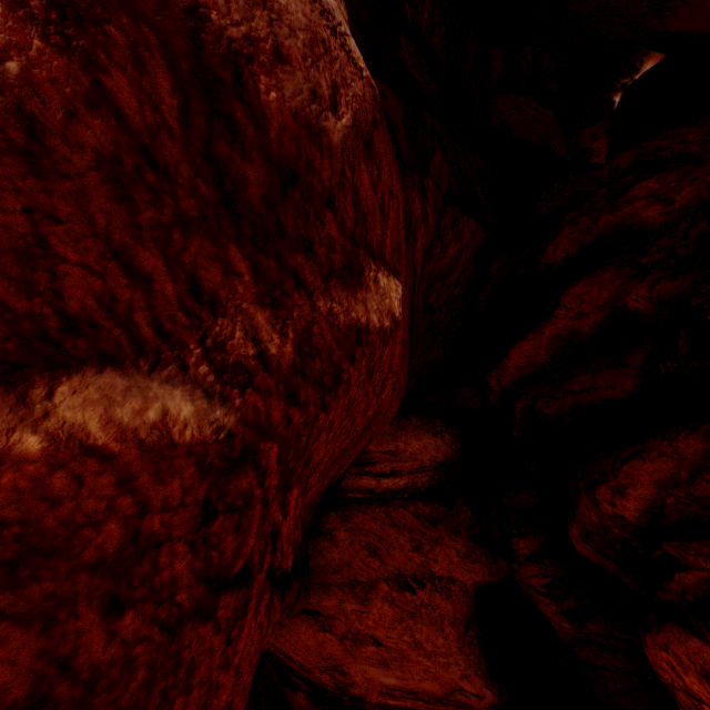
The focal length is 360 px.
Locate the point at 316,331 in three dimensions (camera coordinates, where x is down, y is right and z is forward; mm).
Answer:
(-164, -263, 2438)

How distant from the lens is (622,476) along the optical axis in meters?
4.20

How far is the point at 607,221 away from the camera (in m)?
5.13

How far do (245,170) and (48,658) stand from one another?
238 cm

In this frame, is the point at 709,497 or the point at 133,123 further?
the point at 709,497

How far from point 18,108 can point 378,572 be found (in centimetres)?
823

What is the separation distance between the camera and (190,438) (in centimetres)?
166

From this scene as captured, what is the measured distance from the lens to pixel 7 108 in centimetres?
119

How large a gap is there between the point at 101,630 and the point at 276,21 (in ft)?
10.8

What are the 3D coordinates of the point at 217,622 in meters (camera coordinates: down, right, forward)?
(1.67, -0.85, 2.21)

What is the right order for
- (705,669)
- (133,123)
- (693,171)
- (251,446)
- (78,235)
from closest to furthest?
1. (78,235)
2. (133,123)
3. (251,446)
4. (705,669)
5. (693,171)

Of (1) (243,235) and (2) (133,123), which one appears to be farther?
(1) (243,235)

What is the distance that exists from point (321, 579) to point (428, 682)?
283 centimetres

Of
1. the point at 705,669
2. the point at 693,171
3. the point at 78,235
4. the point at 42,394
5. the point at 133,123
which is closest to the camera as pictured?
the point at 42,394

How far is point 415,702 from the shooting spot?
696 cm

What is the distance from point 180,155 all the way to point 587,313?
5.61 metres

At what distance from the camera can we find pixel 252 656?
278cm

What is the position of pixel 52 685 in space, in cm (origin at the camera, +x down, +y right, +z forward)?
(131, -120, 140)

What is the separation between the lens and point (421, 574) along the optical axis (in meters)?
7.34

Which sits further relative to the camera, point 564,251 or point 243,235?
point 564,251

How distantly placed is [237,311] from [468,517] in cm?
772

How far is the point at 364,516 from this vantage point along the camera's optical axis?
7.63 metres

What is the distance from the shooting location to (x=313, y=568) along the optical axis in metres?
7.26
